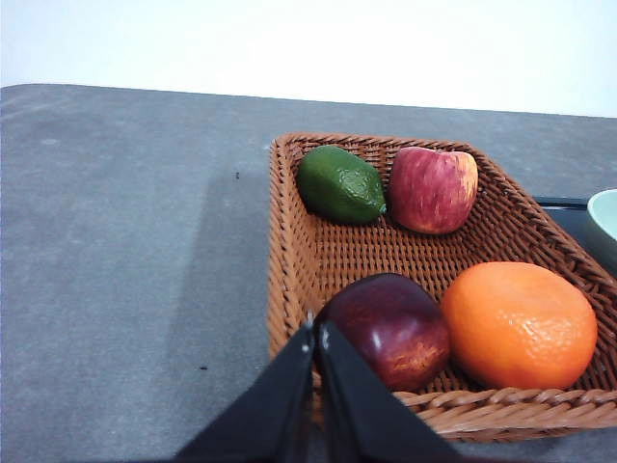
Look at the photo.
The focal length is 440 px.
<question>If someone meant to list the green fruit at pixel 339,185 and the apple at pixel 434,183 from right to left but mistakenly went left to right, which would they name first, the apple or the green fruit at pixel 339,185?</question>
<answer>the green fruit</answer>
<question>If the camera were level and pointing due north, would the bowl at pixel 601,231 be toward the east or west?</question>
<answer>east</answer>
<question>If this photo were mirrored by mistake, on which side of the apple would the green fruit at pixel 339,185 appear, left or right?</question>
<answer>right</answer>
